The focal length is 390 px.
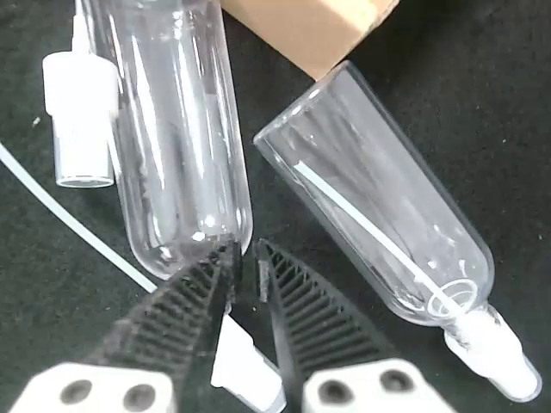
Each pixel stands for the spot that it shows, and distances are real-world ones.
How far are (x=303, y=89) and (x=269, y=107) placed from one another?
0.052ft

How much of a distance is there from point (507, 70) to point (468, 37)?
0.022 m

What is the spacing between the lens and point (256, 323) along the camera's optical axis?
0.160 metres

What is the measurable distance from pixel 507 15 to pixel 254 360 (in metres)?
0.172

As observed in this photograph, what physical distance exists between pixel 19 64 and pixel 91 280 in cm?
8.3

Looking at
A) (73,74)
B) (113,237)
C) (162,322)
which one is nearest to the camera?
(162,322)

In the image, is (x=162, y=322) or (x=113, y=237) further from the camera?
(x=113, y=237)

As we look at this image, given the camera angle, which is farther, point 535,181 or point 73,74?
point 535,181

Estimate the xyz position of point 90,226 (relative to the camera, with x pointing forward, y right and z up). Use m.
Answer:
(0.148, -0.068, -0.009)

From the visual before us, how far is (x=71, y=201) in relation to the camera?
0.147 m

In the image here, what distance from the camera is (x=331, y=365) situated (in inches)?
3.28

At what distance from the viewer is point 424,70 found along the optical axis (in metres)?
0.158

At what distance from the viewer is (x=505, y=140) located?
16.4cm

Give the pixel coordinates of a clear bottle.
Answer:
(173, 129)

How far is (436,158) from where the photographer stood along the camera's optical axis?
161 millimetres

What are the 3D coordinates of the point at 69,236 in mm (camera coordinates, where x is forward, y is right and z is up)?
(148, -75, -13)

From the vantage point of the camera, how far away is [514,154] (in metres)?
0.165

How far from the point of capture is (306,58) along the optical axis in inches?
5.53
